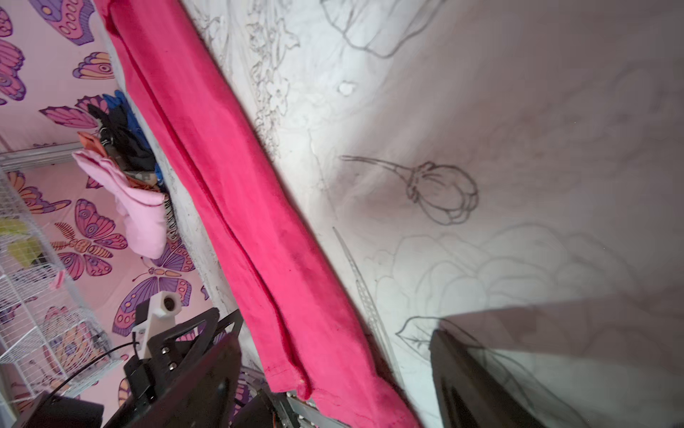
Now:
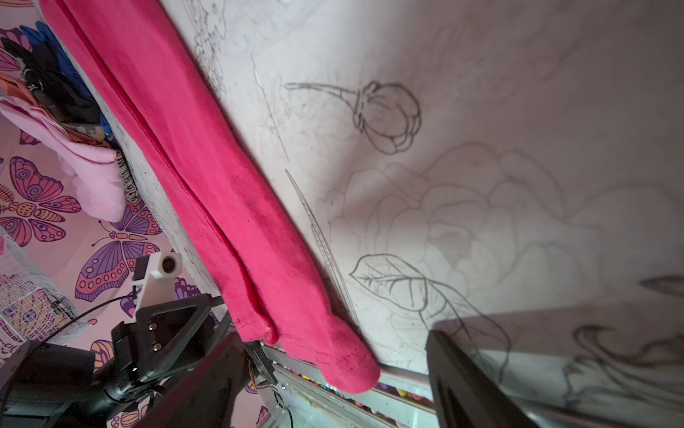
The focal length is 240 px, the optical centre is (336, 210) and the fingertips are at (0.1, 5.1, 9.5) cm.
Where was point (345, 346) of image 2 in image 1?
[391, 412]
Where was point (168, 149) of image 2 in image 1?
[218, 200]
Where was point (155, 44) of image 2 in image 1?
[220, 115]
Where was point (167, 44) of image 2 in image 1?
[231, 116]
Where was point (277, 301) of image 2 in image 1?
[313, 353]
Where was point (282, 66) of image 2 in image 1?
[338, 141]
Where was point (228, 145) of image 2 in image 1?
[279, 202]
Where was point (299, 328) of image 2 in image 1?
[336, 385]
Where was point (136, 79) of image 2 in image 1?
[198, 140]
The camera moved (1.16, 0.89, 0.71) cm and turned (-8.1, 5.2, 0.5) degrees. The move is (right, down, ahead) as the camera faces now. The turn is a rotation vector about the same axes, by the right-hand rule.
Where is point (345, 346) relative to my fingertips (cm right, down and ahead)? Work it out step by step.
Same point in image 1: (391, 412)
Lens distortion: small
Without the rotation = (391, 412) rotated by (8.1, -5.2, -0.5) degrees = (366, 357)
Parallax in x = 366 − 345 = 21 px
Pixels from centre = 366 − 336 = 30 px
Depth = (focal length × move right − pixels from centre × move ahead) ÷ parallax = (240 × 1.16 − 30 × 0.71) ÷ 21 = (278.4 − 21.3) ÷ 21 = 257.1 ÷ 21 = 12.2 cm
Right of the camera ≈ 0.5 cm
Down from the camera ≈ 6.4 cm
From the fingertips = (right, down, depth) − fingertips = (0.5, 6.4, 12.2) − (0.1, 5.1, 9.5) = (0.4, 1.3, 2.7) cm
Between the fingers? no
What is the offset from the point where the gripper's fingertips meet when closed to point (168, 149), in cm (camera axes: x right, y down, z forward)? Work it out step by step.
Same point in image 1: (218, 200)
Lens distortion: small
Without the rotation = (218, 200) rotated by (8.1, -5.2, -0.5) degrees = (187, 165)
Parallax in x = 187 − 168 = 19 px
Pixels from centre = 187 − 336 = -149 px
Depth = (focal length × move right − pixels from centre × move ahead) ÷ parallax = (240 × 1.16 − (-149) × 0.71) ÷ 19 = (278.4 − (-105.79)) ÷ 19 = 384.19 ÷ 19 = 20.2 cm
Right of the camera ≈ -14.1 cm
Down from the camera ≈ -4.7 cm
From the fingertips = (right, down, depth) − fingertips = (-14.1, -4.7, 20.2) − (0.1, 5.1, 9.5) = (-14.2, -9.8, 10.7) cm
Between the fingers? no
